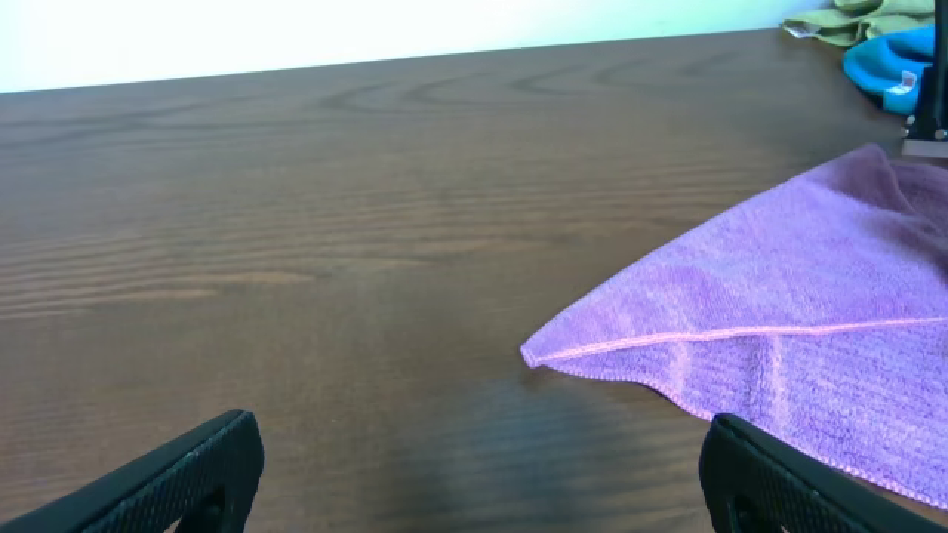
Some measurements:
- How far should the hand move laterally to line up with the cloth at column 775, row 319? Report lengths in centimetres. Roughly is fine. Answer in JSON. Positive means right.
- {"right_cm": 18}
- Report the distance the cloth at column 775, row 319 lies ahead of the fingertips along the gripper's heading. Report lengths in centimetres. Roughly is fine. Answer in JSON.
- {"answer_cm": 17}
